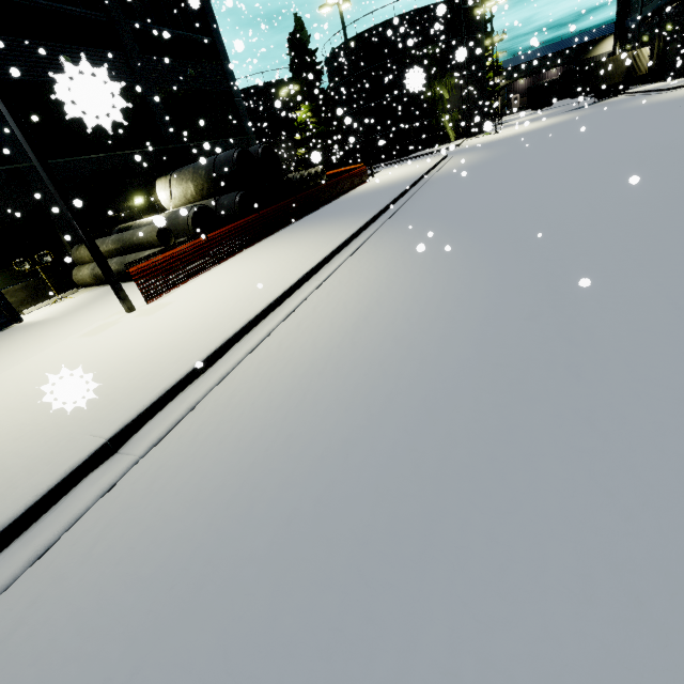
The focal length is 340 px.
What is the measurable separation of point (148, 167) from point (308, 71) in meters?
30.8

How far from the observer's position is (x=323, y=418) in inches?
143

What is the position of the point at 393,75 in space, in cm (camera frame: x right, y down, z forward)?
(543, -2792, 3581)

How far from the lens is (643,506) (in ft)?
7.01

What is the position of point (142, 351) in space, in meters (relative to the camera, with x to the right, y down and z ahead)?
(-3.54, 0.16, 6.07)

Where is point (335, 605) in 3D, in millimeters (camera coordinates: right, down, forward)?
(-43, 1622, 2105)

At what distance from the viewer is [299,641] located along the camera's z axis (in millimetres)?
1983

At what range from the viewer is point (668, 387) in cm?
286

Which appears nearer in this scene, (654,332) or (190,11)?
(654,332)

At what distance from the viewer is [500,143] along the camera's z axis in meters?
25.2

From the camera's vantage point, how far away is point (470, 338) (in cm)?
422

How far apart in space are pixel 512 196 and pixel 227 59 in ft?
81.4

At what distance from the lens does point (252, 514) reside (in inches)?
111

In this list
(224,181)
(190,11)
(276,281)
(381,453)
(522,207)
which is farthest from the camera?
(190,11)

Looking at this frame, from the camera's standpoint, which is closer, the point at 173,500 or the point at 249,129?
the point at 173,500

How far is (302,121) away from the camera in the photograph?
1644 inches

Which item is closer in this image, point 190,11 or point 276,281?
point 276,281

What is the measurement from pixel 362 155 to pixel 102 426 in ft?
149

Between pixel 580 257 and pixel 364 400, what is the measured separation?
14.4ft

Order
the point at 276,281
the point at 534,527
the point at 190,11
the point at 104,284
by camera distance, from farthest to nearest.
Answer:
the point at 190,11 → the point at 104,284 → the point at 276,281 → the point at 534,527

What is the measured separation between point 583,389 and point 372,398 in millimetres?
1953

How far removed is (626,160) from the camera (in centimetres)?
1029

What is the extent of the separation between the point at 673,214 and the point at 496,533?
6.97 m
